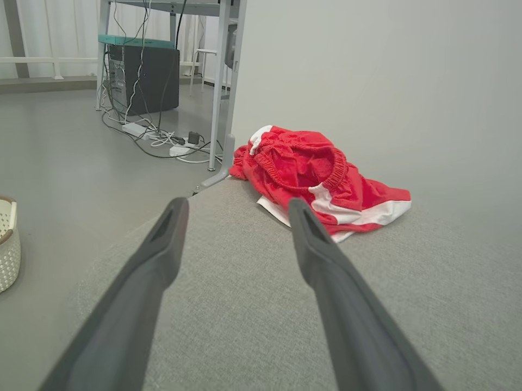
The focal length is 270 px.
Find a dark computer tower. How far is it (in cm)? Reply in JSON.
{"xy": [162, 57], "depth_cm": 179.6}
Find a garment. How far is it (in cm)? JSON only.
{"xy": [292, 164], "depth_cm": 37.7}
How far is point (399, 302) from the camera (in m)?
0.247
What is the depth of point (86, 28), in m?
2.276
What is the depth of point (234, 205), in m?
0.376
